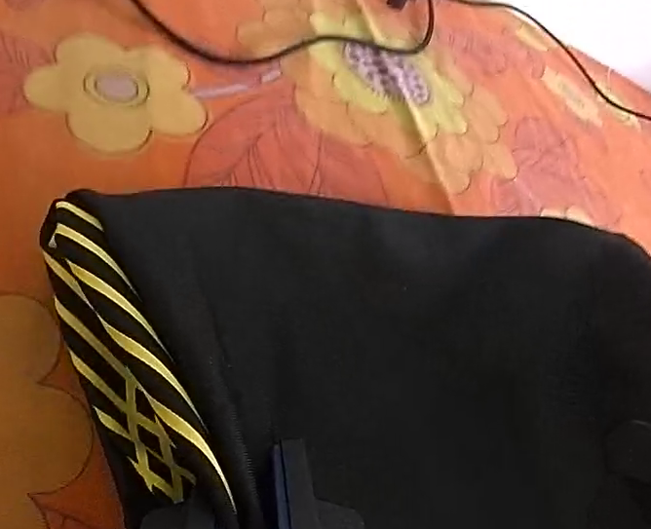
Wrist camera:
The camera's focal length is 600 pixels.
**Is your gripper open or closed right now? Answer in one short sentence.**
My gripper looks open.

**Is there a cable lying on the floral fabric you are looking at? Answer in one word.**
Yes

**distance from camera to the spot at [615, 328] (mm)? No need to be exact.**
196

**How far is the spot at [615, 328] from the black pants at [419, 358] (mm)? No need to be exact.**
80

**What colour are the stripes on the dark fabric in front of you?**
Yellow

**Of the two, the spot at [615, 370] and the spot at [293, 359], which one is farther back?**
spot at [615, 370]

